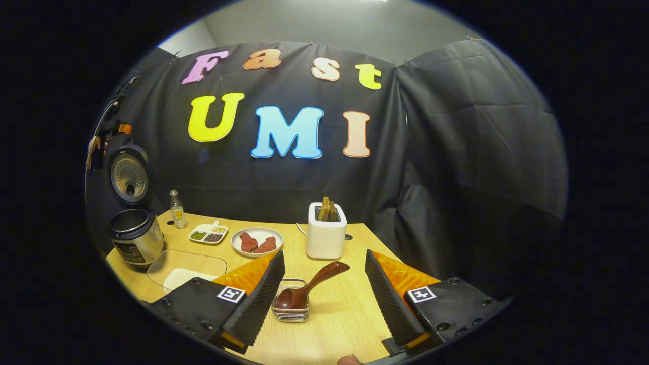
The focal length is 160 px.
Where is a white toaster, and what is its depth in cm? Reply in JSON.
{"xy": [326, 235], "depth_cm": 46.5}
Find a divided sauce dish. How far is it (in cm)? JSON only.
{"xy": [208, 234], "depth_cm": 50.8}
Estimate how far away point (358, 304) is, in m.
0.282
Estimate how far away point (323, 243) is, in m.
0.471
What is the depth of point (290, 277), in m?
0.381
